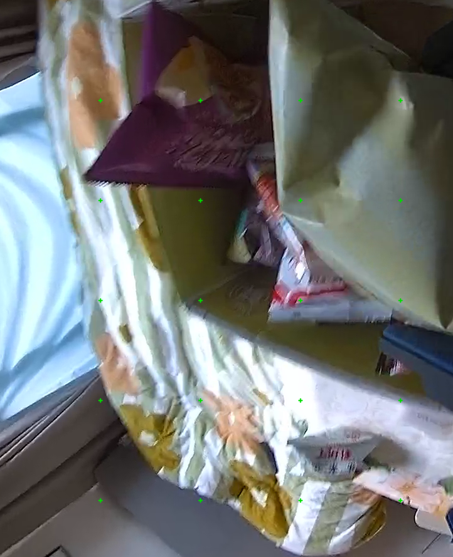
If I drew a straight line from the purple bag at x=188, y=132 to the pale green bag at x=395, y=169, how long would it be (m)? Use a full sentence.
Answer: A string stretched from the purple bag at x=188, y=132 to the pale green bag at x=395, y=169 would measure 0.167 m.
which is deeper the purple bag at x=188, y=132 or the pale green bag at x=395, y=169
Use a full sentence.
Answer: Seen from the camera, of the purple bag at x=188, y=132 and the pale green bag at x=395, y=169 the further one is the purple bag.
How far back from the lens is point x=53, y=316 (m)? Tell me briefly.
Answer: Point x=53, y=316 sits 1.549 m from the camera.
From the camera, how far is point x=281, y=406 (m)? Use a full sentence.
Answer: From where the picture was taken, point x=281, y=406 is about 0.938 m away.
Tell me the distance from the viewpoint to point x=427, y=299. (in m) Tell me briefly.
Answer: Point x=427, y=299 appears at a camera distance of 0.072 m.
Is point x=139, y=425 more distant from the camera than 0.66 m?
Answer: yes
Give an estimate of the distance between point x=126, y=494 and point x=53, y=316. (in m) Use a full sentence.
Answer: The segment joining point x=126, y=494 and point x=53, y=316 has a length of 0.837 m.
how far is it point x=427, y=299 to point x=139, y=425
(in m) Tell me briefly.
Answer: Between point x=427, y=299 and point x=139, y=425, the distance is 1.465 m.
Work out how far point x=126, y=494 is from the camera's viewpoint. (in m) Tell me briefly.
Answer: The camera sees point x=126, y=494 at a depth of 1.499 m.
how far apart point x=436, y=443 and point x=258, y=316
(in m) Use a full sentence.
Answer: Measured point to point, point x=436, y=443 and point x=258, y=316 are 0.295 m apart.
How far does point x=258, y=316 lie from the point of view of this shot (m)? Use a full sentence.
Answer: Relative to the camera, point x=258, y=316 sits at a depth of 0.314 m.
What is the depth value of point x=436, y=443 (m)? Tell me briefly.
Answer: The camera sees point x=436, y=443 at a depth of 0.391 m.
